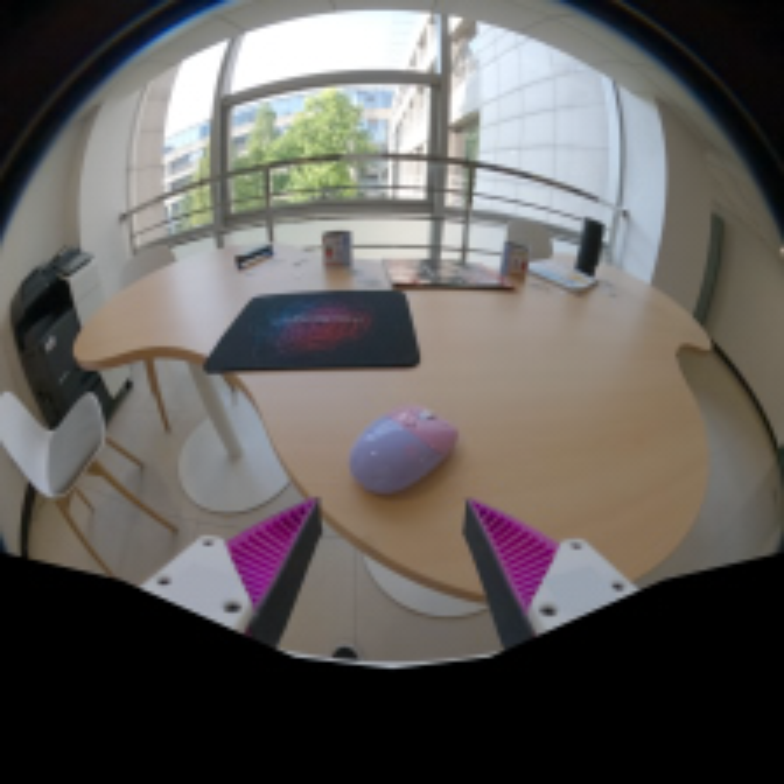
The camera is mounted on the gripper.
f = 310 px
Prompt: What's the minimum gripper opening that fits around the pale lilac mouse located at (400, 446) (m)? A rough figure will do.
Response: About 0.08 m across.

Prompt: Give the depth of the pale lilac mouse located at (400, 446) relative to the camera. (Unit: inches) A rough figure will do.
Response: Roughly 9 in from the viewpoint.

